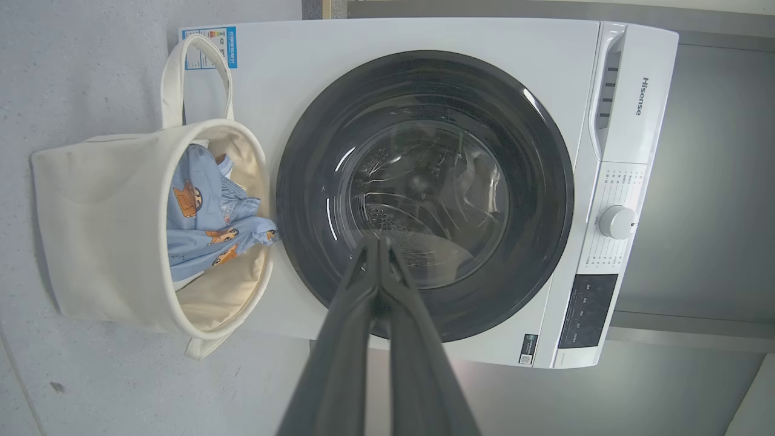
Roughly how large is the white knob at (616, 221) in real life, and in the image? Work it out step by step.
Actual size ≈ 5.6 cm
Edge pixels: (601, 217), (635, 226)
Size in pixels = √((635 − 601)² + (226 − 217)²) = 35 px
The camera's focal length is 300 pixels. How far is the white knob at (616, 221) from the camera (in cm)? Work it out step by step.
Distance = focal length × actual size / size in pixels = 300 × 5.6 / 35 = 48.0 cm
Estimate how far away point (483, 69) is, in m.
0.437
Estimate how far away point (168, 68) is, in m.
0.372
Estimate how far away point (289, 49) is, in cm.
49.6
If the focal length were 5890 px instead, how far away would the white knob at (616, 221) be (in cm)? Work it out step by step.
Distance = focal length × actual size / size in pixels = 5890 × 5.6 / 35 = 942.4 cm
